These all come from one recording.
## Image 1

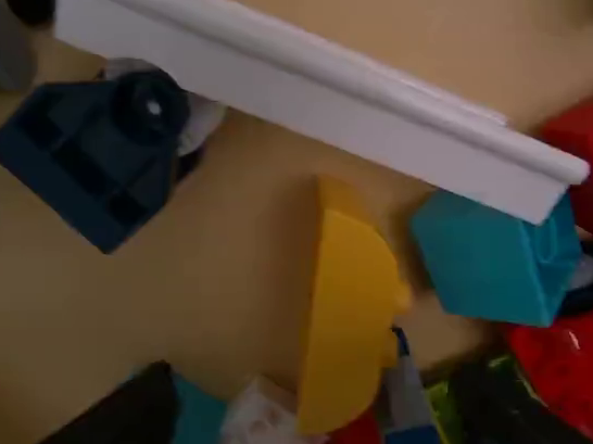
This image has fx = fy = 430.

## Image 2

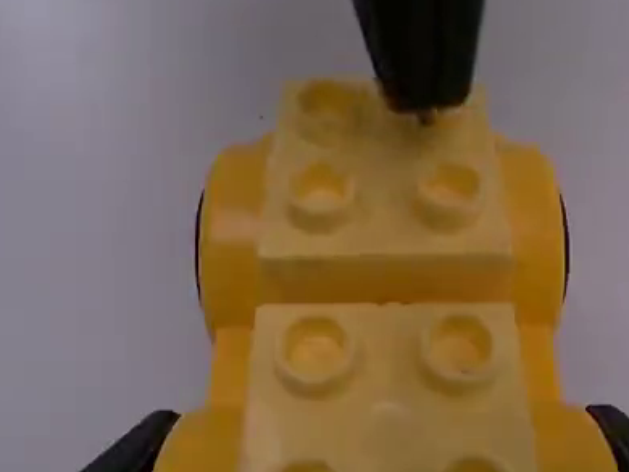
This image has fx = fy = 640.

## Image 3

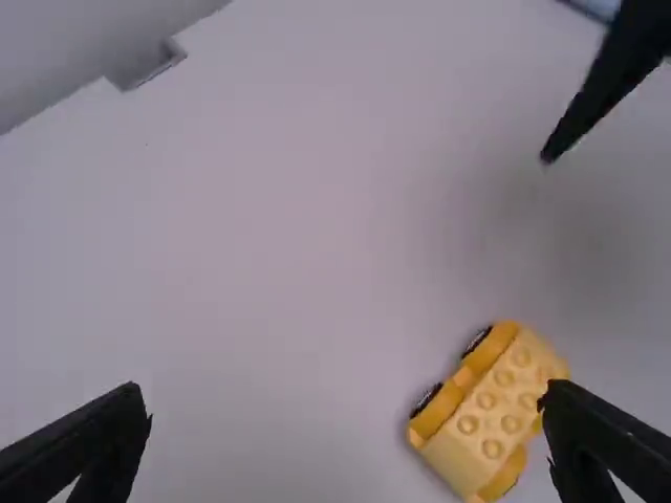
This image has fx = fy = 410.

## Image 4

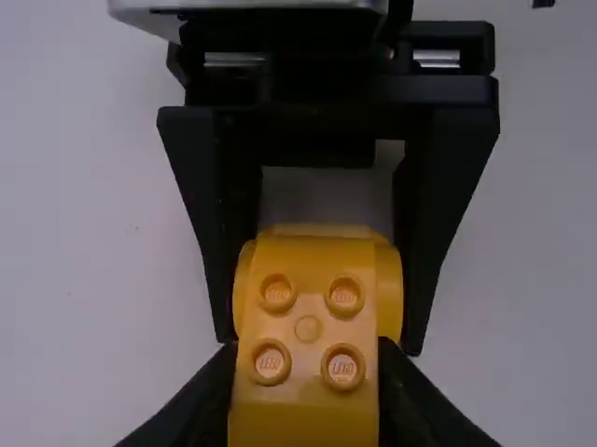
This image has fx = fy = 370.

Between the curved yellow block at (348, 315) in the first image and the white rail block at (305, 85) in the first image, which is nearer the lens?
The white rail block is closer.

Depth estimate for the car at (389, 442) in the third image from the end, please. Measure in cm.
It's 6.8 cm away.

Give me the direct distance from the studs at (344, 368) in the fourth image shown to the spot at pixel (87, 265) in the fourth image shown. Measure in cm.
I get 13.3 cm.

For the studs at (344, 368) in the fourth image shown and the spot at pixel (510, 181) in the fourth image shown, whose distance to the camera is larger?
It would be the spot at pixel (510, 181) in the fourth image shown.

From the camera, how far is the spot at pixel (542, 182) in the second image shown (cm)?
Maybe 8.9 cm.

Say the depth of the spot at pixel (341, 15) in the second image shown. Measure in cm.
About 17.5 cm from the camera.

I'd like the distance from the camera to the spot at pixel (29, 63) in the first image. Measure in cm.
It's 11.0 cm away.

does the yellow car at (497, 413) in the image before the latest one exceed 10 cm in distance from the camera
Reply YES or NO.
YES

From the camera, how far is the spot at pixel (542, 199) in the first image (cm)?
Roughly 8.2 cm.

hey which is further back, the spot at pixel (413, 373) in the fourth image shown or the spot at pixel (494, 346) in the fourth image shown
Farther: the spot at pixel (494, 346) in the fourth image shown

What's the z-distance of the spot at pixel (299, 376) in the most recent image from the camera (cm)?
Approximately 7.9 cm.

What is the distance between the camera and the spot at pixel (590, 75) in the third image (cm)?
Around 16.1 cm.

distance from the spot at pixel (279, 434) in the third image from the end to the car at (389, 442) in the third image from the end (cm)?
Just about 1.2 cm.

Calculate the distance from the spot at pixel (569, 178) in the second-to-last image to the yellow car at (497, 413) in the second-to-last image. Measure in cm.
It's about 20.6 cm.

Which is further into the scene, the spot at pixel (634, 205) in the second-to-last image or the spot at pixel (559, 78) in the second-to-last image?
The spot at pixel (559, 78) in the second-to-last image is further.

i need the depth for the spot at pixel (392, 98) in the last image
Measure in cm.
The depth is 10.0 cm.

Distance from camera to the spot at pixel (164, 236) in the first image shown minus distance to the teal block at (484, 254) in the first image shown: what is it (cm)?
By about 2.6 cm.

